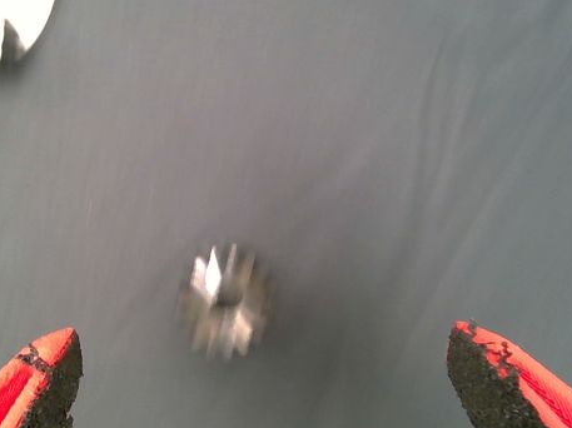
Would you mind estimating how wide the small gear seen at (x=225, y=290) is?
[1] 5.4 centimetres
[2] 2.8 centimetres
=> [1]
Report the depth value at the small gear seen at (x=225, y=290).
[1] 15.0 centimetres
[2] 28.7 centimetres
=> [2]
